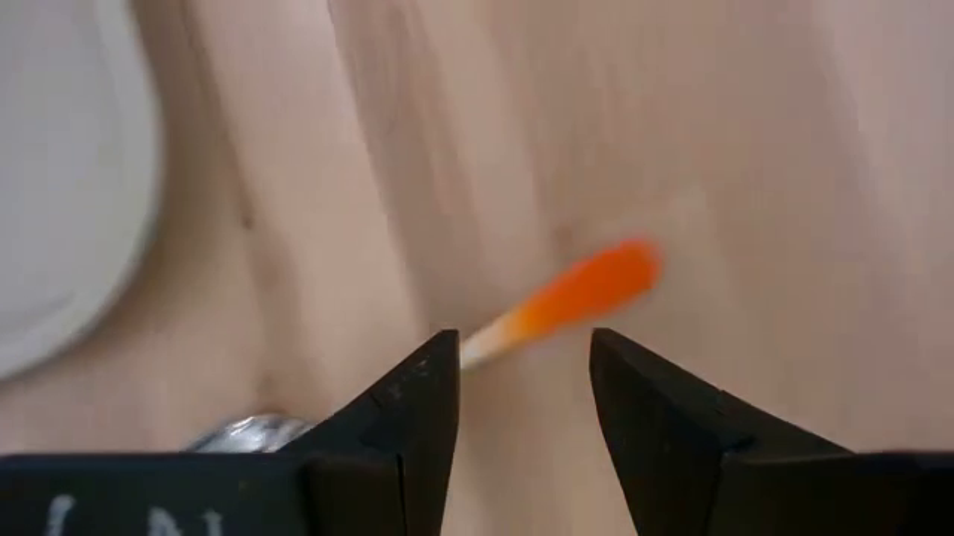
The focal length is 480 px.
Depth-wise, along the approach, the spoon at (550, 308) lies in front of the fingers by 5 cm.
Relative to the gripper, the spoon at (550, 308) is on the right.
